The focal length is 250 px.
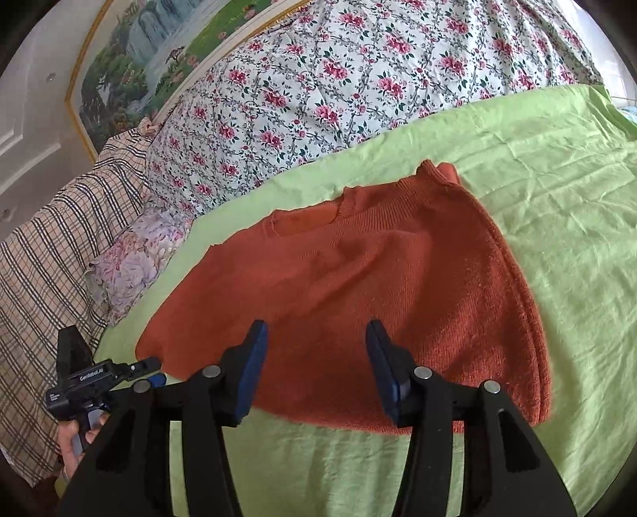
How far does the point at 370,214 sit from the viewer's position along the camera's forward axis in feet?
0.910

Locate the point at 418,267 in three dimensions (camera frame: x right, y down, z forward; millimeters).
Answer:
(73, 3, 163)

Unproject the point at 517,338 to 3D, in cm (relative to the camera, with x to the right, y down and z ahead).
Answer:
(9.6, 3.6, 8.1)

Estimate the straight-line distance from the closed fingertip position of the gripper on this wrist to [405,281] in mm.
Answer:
71

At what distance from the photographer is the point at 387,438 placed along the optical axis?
0.095 m

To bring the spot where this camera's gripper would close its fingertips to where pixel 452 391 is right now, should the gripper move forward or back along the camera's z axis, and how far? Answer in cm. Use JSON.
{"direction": "back", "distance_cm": 6.4}

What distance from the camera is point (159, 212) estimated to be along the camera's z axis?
706mm

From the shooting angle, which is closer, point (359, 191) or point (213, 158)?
point (359, 191)

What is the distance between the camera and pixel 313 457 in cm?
10.5

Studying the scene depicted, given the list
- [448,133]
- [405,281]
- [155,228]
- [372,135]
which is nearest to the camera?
[405,281]

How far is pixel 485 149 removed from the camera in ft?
0.782

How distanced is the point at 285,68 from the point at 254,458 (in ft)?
1.900

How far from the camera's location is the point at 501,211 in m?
0.166

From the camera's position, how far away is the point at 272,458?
116 mm

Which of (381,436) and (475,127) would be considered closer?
(381,436)

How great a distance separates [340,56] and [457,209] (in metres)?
0.399

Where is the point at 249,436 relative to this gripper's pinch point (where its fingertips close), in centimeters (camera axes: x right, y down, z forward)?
(-4.8, 8.8, 0.8)

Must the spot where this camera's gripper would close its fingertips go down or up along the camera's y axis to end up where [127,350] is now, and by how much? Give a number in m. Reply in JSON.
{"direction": "down", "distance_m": 0.154}

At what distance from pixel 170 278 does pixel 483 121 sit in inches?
30.71

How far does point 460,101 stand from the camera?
31.6 cm

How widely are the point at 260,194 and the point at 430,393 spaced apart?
529mm

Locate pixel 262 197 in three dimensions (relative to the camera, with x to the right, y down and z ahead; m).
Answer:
(-0.115, -0.142, 0.513)

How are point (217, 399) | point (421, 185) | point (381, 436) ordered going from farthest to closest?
point (421, 185), point (381, 436), point (217, 399)

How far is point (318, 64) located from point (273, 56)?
0.339ft

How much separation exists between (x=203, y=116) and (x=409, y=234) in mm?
556

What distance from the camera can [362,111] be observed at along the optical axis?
1.311 feet

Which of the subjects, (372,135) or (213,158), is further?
(213,158)
